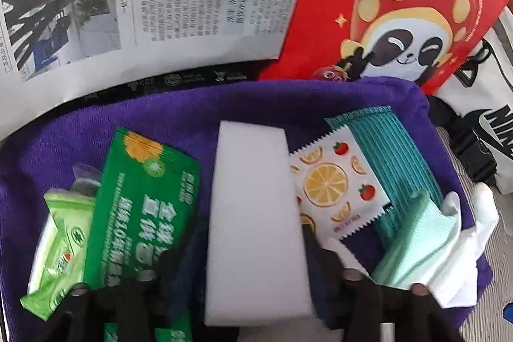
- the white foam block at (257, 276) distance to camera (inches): 2.9
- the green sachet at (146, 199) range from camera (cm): 10.8
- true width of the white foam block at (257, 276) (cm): 3.4
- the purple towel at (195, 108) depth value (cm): 13.0
